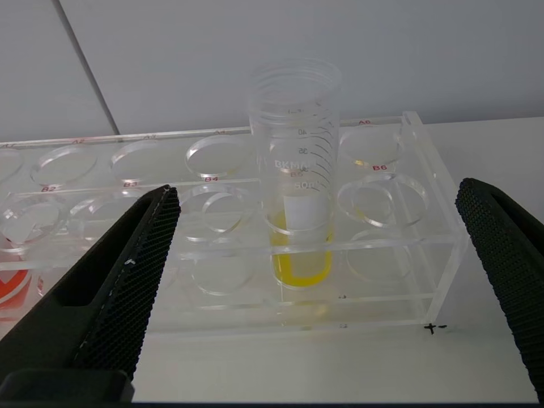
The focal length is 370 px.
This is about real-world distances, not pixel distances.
line length the spot at pixel 122,116 to the spot at pixel 313,261 ... 234 millimeters
the spot at pixel 394,364/the spot at pixel 139,272 farther from lens ... The spot at pixel 394,364
the spot at pixel 509,192 z-depth ... 239 millimeters
the spot at pixel 270,70 camera distance ... 283 millimeters
